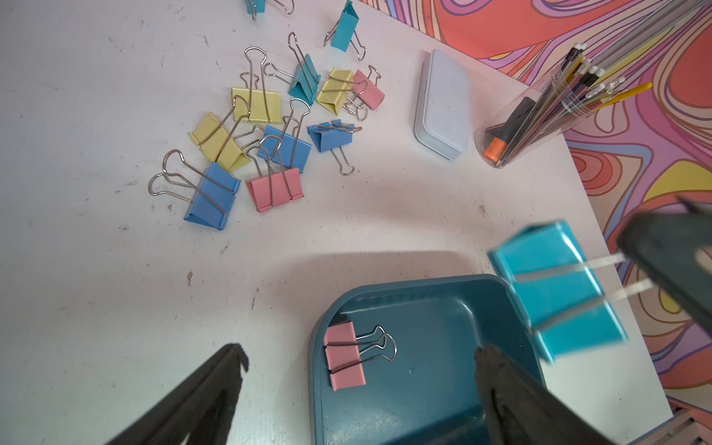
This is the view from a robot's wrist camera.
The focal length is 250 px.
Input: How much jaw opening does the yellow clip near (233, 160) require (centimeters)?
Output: Around 3.0 centimetres, I'd say.
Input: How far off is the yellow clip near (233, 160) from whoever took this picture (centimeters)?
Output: Depth: 24.6 centimetres.
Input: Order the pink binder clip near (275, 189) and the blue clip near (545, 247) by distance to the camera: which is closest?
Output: Going with the blue clip.
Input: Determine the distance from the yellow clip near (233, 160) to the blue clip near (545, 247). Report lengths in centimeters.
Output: Approximately 25.5 centimetres.
